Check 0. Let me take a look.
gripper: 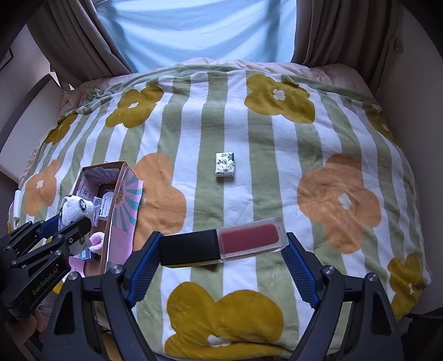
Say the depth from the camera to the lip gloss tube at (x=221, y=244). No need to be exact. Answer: 10cm
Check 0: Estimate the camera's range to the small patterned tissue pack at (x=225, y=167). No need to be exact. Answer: 42cm
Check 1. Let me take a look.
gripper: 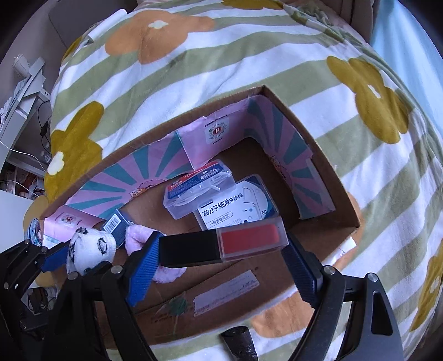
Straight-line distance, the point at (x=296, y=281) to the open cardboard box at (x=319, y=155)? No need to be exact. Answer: 11cm
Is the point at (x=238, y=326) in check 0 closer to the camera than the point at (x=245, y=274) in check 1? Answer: No
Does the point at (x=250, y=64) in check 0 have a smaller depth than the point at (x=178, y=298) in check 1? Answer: No
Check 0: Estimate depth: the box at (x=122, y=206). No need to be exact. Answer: 34cm
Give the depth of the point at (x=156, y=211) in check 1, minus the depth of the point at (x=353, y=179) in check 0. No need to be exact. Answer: -16cm
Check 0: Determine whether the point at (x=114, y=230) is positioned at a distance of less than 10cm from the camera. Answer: No
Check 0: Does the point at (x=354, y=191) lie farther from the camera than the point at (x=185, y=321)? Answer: Yes
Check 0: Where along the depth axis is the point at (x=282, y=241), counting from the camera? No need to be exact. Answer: 9cm
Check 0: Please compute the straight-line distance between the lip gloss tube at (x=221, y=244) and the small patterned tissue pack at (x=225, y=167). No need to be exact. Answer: 34cm
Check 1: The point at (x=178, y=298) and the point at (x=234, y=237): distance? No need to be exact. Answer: 13cm
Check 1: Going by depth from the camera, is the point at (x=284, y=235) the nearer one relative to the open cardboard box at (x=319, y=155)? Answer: Yes
